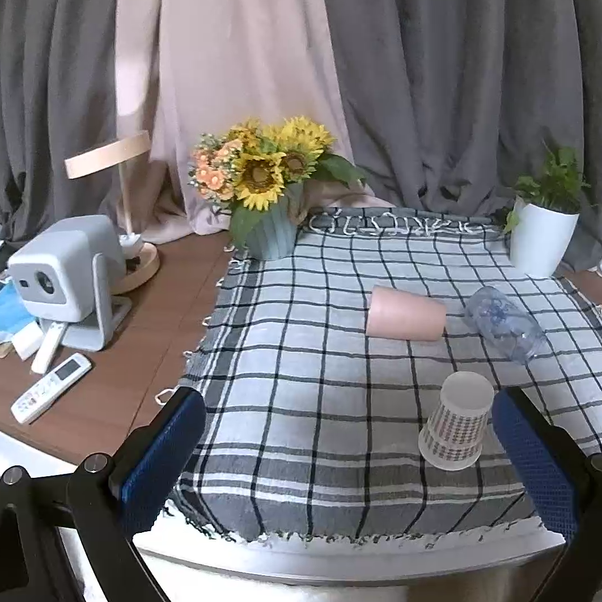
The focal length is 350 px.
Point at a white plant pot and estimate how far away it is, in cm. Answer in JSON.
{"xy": [539, 240], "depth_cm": 60.6}
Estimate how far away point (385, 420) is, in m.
0.38
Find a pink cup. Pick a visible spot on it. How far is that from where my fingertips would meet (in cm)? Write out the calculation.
Where the fingertips would meet: pixel (347, 381), depth ≈ 13.1 cm
Pink cup: pixel (398, 313), depth ≈ 46.5 cm
Forward = object depth − fingertip depth = 46.5 − 13.1 = 33.4 cm
Right of the fingertips ≈ 6.7 cm
Down from the fingertips ≈ -0.4 cm
Distance = √(forward² + right² + down²) = √(33.4² + 6.7² + (-0.4)²) = 34.1 cm
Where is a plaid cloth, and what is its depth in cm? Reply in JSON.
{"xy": [319, 414], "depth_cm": 39.1}
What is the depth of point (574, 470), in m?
0.06
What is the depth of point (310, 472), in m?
0.33
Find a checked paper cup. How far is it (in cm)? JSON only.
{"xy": [452, 436], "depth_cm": 30.6}
